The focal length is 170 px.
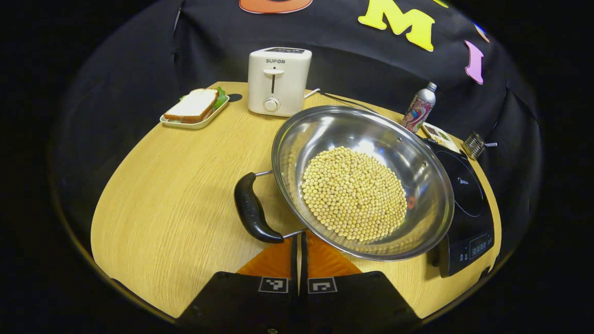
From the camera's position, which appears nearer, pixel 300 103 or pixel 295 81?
pixel 295 81

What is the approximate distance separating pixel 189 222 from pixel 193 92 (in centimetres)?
34.6

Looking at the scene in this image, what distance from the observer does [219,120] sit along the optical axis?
316mm

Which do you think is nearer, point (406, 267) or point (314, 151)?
point (406, 267)

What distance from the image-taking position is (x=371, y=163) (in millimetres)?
265

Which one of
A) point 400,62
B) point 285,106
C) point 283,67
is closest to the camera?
point 283,67

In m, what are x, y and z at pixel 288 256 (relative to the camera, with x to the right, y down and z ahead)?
(-0.007, 0.073, 0.103)

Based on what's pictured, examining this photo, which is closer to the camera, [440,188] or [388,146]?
[440,188]

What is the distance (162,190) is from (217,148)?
124 mm

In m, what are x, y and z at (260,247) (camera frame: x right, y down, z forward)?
(-0.042, 0.103, 0.164)

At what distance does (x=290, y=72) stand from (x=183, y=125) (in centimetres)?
24.0

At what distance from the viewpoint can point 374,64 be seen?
465 mm

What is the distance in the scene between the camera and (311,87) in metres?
0.566

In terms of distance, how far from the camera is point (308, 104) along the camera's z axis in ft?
1.378

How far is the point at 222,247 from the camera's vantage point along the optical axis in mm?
155

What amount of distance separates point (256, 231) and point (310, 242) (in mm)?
46

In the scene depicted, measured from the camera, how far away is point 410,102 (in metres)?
0.545

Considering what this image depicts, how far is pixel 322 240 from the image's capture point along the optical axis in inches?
5.05

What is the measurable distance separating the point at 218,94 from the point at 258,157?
0.228m

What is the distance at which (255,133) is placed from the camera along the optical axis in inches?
11.82

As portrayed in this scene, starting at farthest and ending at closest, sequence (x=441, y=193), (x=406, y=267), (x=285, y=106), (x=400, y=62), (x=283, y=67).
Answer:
1. (x=400, y=62)
2. (x=285, y=106)
3. (x=283, y=67)
4. (x=441, y=193)
5. (x=406, y=267)

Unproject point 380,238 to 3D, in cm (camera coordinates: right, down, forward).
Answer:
(10.8, 10.7, 17.8)

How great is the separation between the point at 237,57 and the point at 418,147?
25.48 inches
